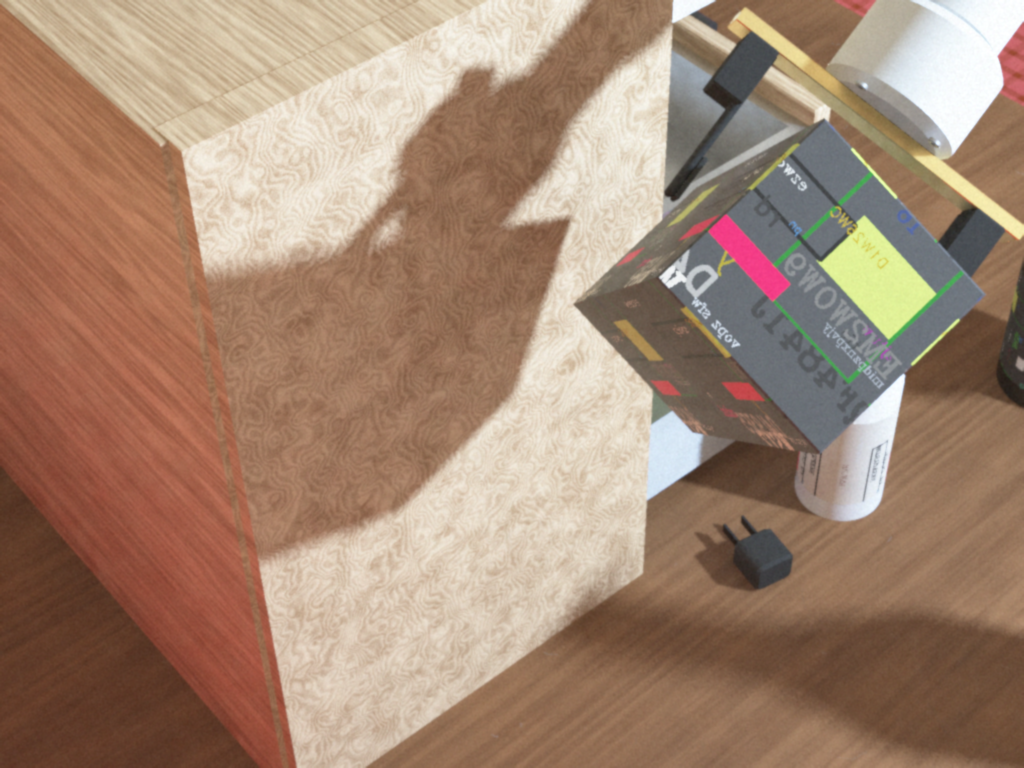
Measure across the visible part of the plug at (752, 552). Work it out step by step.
Actual span ≈ 2.9 cm
Opposite edges: (736, 566), (774, 534)
Span in the image = √((774 − 736)² + (566 − 534)²) = 50 px
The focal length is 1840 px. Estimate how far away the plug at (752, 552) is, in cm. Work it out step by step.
Depth = focal length × actual span ÷ span in the image = 1840 × 2.9 ÷ 50 = 106.7 cm
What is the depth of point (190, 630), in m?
0.96
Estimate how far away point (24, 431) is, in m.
1.04
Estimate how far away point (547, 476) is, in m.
0.94
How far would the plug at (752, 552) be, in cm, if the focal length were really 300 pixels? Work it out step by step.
Depth = focal length × actual span ÷ span in the image = 300 × 2.9 ÷ 50 = 17.4 cm
